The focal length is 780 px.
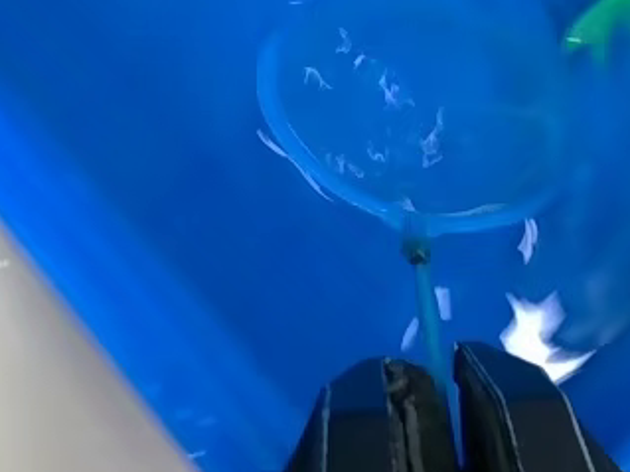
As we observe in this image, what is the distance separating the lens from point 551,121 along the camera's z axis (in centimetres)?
18.4

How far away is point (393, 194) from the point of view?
0.561 feet

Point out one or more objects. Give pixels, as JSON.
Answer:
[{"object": "net", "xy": [415, 113]}]

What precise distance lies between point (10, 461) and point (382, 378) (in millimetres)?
142

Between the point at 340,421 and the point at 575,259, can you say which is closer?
the point at 340,421

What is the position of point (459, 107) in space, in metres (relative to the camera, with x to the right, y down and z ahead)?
(0.034, -0.030, 0.183)

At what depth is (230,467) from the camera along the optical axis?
9.9 centimetres

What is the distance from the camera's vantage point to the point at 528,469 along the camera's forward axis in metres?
0.06

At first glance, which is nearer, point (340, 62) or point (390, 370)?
point (390, 370)

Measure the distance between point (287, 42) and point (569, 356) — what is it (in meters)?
0.10

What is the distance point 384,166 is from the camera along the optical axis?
17.3cm

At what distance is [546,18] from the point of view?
194mm

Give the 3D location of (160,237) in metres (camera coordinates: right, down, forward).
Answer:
(-0.033, 0.001, 0.174)

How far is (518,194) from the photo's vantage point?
17.7cm

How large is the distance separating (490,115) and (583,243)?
0.04m

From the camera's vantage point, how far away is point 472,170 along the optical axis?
0.18 metres
